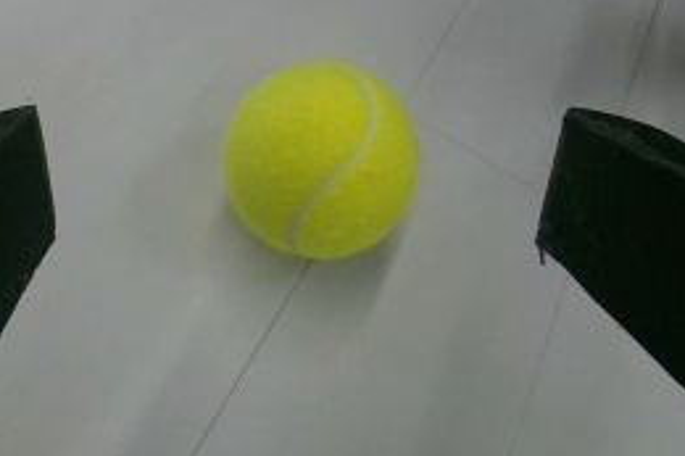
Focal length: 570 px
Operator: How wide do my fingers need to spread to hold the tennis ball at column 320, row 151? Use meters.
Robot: 0.062 meters
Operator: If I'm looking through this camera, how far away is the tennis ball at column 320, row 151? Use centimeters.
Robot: 16.8 centimeters
